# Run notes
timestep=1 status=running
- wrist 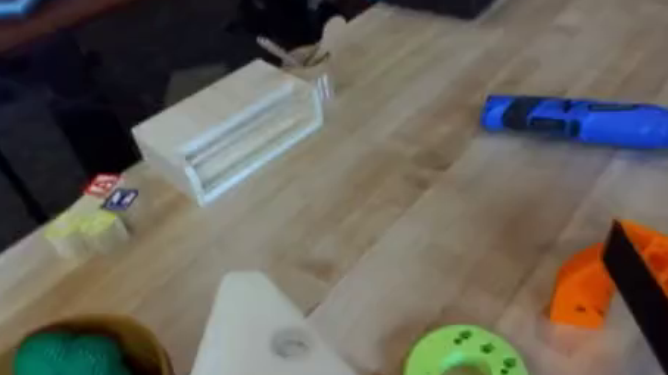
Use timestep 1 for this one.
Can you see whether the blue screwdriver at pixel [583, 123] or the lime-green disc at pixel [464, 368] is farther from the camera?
The blue screwdriver.
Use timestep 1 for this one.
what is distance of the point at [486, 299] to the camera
About 46 cm.
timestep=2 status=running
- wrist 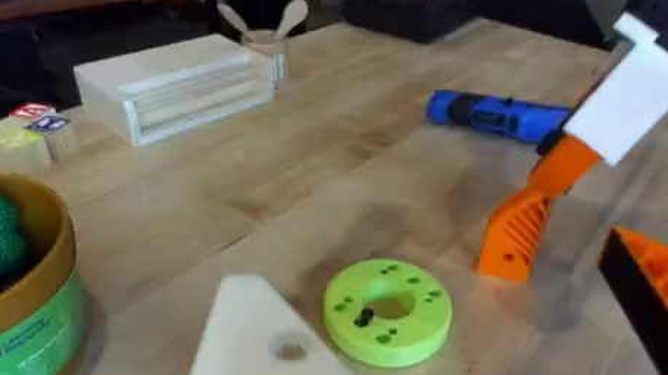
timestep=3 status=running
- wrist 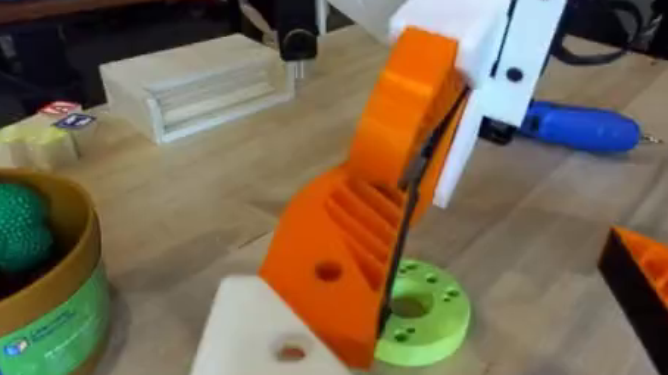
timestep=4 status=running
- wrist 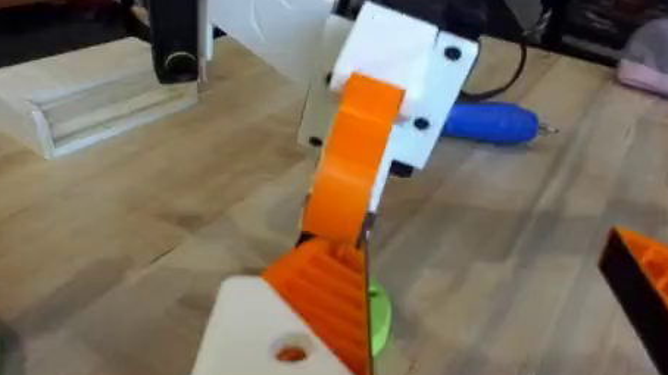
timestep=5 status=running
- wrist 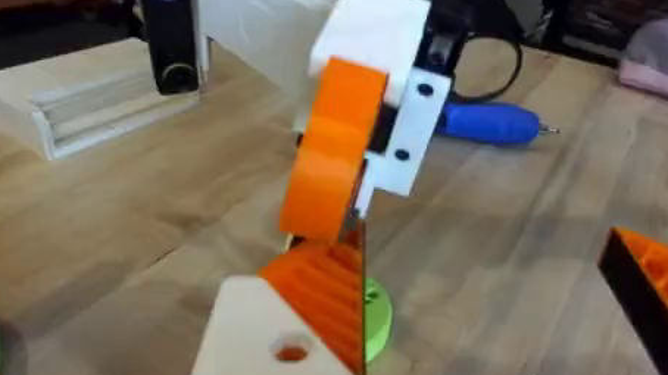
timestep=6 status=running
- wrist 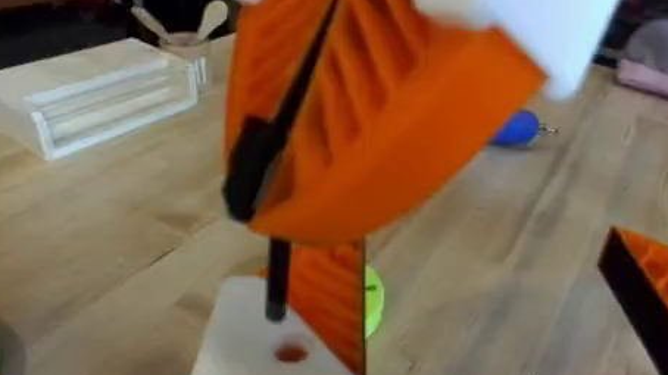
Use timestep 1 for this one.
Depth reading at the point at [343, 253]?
About 52 cm.
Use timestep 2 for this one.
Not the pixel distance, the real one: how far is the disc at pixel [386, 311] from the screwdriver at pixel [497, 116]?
About 32 cm.
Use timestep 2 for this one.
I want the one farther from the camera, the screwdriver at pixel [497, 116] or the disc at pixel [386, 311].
The screwdriver.
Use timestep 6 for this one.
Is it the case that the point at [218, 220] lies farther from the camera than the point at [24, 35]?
No.
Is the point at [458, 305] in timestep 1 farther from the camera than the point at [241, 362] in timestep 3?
Yes.
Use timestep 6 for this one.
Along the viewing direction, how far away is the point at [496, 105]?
About 10 cm.
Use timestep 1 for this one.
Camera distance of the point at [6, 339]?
About 49 cm.
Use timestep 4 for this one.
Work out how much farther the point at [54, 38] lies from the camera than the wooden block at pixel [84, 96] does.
About 256 cm.
